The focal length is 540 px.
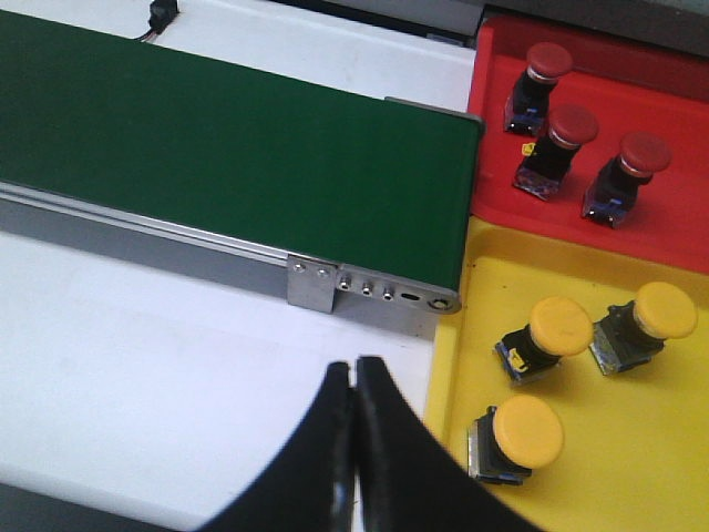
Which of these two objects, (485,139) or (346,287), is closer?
(346,287)

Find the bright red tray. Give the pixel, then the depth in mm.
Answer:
(665, 83), 548 mm

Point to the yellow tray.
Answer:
[654, 444]

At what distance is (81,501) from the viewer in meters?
0.321

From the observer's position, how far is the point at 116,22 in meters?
0.536

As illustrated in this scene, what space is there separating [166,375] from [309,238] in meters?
0.132

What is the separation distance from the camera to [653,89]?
21.85 inches

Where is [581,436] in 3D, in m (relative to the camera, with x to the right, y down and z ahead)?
(0.154, 0.122, 0.368)

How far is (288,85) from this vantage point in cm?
41.5

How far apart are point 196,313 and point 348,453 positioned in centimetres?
32.6

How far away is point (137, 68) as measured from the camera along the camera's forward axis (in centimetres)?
41.0

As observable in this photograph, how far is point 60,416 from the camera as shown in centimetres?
34.4

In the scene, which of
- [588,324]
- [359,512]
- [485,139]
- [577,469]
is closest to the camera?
[359,512]

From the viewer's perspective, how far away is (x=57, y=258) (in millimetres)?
401

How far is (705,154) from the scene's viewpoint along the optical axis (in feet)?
1.697

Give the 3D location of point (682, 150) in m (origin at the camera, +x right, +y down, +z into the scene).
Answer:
(0.312, -0.097, 0.517)

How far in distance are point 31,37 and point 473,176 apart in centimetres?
34.9

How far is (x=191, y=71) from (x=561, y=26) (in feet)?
1.151

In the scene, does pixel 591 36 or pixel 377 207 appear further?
pixel 591 36
